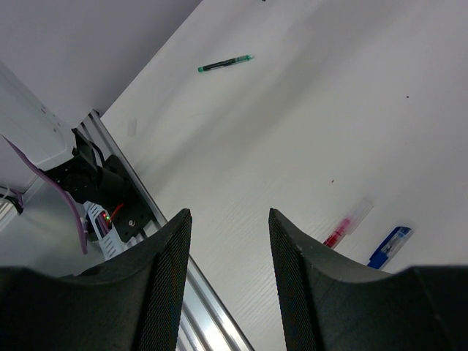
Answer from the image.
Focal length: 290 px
If the gripper must move toward the blue pen located at 397,238, should it shift left or right in the camera image?
Answer: right
If the green pen located at 246,58 were moved halfway toward the blue pen located at 397,238, would it then be left of the blue pen located at 397,238 in the camera's view?
Answer: yes
